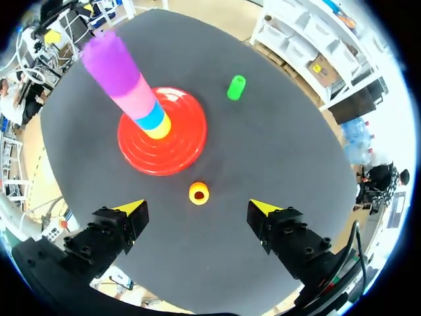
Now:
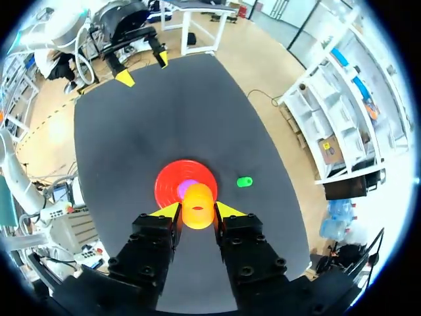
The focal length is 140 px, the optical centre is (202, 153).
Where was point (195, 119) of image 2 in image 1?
[149, 54]
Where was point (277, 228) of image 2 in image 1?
[310, 146]
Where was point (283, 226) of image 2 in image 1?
[315, 142]
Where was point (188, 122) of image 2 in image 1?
[142, 60]
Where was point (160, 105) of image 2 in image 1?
hidden
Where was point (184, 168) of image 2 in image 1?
hidden
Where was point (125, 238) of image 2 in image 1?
hidden
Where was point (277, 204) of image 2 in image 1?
[295, 112]
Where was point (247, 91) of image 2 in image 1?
hidden
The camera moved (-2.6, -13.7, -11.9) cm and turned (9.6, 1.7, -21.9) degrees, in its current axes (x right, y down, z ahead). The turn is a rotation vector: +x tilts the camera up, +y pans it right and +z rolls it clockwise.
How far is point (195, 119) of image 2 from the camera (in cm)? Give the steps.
Same point in image 1: (149, 54)
Lens distortion: too large to triangulate
Estimated depth ≈ 43.6 cm
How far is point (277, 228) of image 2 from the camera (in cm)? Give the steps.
Same point in image 1: (310, 146)
Lens distortion: too large to triangulate
Estimated depth ≈ 38.2 cm
